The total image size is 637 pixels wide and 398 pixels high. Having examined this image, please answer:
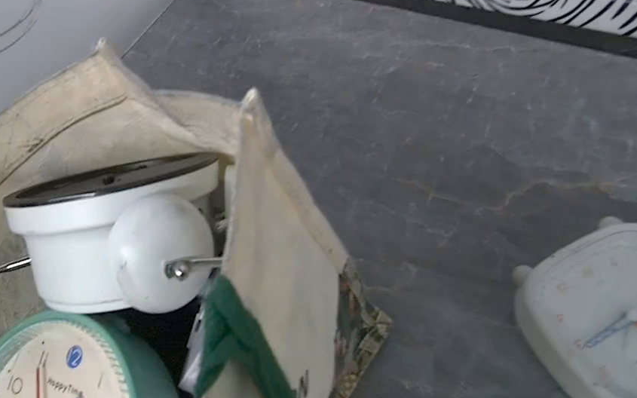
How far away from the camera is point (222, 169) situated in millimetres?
244

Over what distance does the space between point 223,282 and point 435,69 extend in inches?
15.88

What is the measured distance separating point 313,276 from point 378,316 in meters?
0.14

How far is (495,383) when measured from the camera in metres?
0.37

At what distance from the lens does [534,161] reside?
44.7 centimetres

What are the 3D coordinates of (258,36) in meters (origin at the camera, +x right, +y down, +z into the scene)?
(-0.073, -0.176, 0.588)

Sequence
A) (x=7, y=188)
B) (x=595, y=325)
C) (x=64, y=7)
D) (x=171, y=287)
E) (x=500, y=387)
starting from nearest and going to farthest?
(x=171, y=287), (x=7, y=188), (x=595, y=325), (x=500, y=387), (x=64, y=7)

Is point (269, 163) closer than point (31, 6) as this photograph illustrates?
Yes

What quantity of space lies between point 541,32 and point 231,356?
0.47 meters

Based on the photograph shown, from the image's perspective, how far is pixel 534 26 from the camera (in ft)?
1.76

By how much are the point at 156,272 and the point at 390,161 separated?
11.98 inches

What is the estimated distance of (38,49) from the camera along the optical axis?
0.58 meters

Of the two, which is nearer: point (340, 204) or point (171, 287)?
point (171, 287)

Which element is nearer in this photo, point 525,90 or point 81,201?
point 81,201

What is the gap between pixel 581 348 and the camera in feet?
1.09

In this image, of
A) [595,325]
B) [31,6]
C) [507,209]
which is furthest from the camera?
[31,6]

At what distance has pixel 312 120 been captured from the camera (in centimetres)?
50.8

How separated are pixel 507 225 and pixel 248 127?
28.0 centimetres

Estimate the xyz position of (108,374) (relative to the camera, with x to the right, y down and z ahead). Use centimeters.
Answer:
(-9.6, 7.6, 21.7)

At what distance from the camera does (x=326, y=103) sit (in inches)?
20.31

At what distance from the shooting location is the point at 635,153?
0.44 metres

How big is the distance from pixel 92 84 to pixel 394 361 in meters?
0.27

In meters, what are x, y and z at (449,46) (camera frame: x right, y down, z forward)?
(0.114, -0.134, 0.525)
